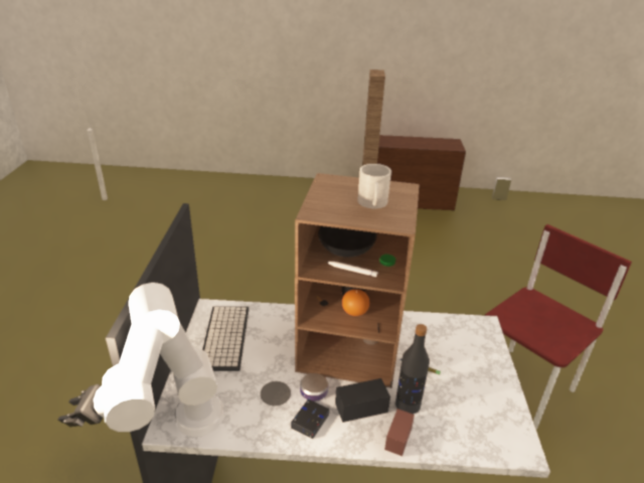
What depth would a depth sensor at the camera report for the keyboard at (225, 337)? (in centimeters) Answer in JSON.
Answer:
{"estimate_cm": 175}
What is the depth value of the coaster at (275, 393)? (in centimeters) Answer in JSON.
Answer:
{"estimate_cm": 157}
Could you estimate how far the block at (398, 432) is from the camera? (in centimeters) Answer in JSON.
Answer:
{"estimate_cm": 141}
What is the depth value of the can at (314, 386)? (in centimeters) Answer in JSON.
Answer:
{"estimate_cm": 156}
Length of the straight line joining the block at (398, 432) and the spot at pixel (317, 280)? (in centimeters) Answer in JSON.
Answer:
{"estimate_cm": 46}
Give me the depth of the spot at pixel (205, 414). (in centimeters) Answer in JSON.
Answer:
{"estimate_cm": 144}
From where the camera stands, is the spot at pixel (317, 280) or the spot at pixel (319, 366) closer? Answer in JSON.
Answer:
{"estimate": "spot at pixel (317, 280)"}
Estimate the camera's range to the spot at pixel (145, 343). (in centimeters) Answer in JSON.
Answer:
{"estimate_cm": 119}
